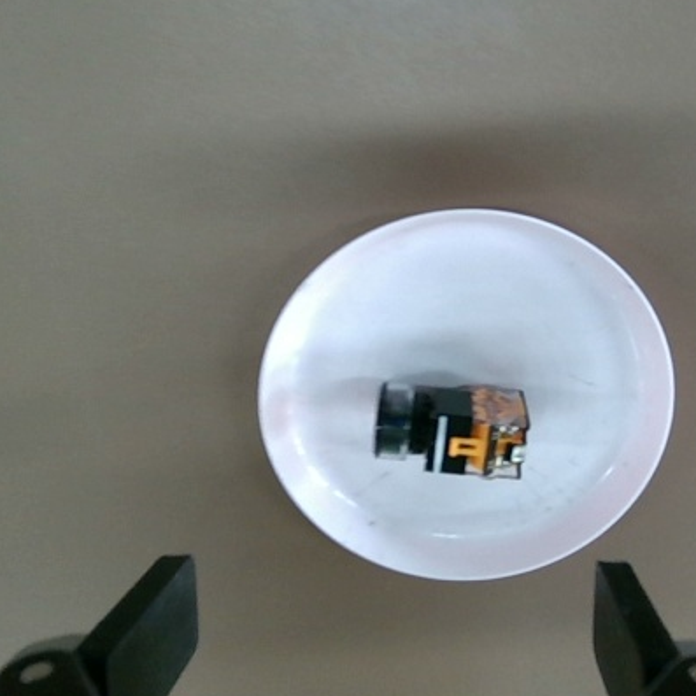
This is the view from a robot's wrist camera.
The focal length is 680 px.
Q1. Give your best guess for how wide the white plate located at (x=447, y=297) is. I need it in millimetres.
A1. roughly 184 millimetres

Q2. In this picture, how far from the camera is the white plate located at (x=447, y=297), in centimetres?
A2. roughly 30.3 centimetres

